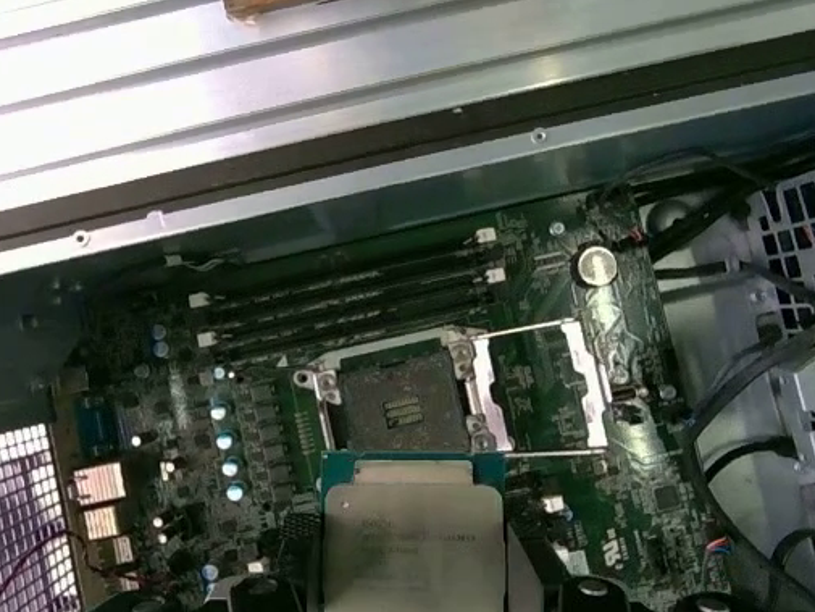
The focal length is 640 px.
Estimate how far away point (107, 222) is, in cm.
18.7
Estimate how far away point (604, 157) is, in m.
0.27
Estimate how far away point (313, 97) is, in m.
0.36
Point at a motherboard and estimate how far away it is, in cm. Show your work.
Location: (505, 330)
Edge pixels: (74, 484), (680, 394)
Size in the image = sqrt((680 - 74)^2 + (484 - 394)^2) = 613 px
Physical size ≈ 30.2 cm
Distance = focal length * physical size / size in the image = 640 * 30.2 / 613 = 31.5 cm
